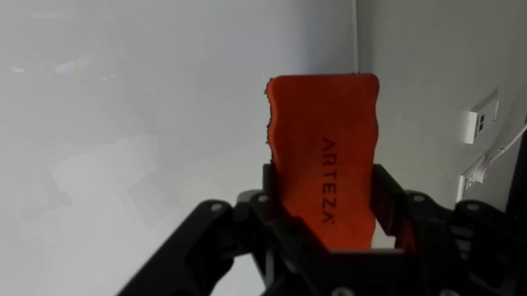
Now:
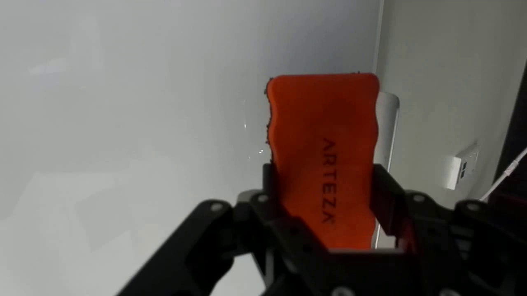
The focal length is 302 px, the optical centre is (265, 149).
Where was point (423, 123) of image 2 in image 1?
[425, 89]
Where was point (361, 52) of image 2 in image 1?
[341, 46]
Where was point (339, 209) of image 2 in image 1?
moved
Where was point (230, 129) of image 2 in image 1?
[226, 146]
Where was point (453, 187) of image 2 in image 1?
[471, 141]
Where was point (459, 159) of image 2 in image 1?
[475, 113]
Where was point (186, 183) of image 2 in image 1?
[197, 194]
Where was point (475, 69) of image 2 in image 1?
[484, 19]
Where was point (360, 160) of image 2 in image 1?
moved
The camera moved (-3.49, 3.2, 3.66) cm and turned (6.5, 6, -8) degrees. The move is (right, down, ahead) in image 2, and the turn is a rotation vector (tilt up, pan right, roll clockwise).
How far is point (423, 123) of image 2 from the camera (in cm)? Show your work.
Same point in image 1: (425, 89)
Lens distortion: small
Without the rotation = (425, 89) rotated by (-6.5, -6, 8) degrees = (389, 145)
Shift in x = 389 - 423 = -34 px
Pixels from centre = 389 - 265 = 124 px
Depth = (focal length × move right - pixels from centre × move ahead) / shift = (302 × (-3.49) - 124 × 3.66) / (-34) = (-1053.98 - 453.84) / (-34) = -1507.82 / (-34) = 44.3 cm
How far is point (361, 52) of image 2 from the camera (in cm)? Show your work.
Same point in image 1: (341, 46)
Lens distortion: small
Without the rotation = (341, 46) rotated by (-6.5, -6, 8) degrees = (317, 93)
Shift in x = 317 - 361 = -44 px
Pixels from centre = 317 - 265 = 52 px
Depth = (focal length × move right - pixels from centre × move ahead) / shift = (302 × (-3.49) - 52 × 3.66) / (-44) = (-1053.98 - 190.32) / (-44) = -1244.3 / (-44) = 28.3 cm
